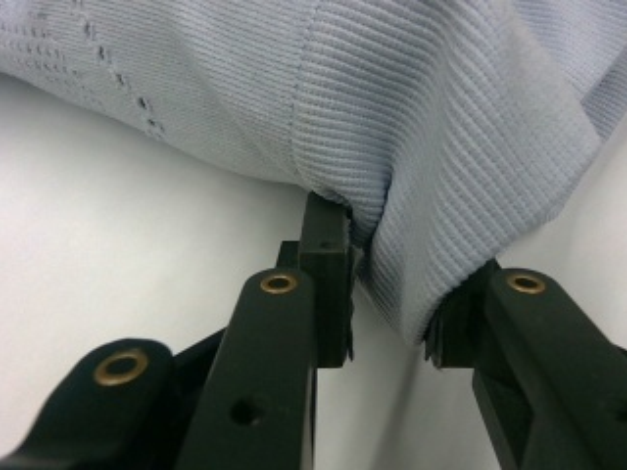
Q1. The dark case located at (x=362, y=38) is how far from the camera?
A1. not visible

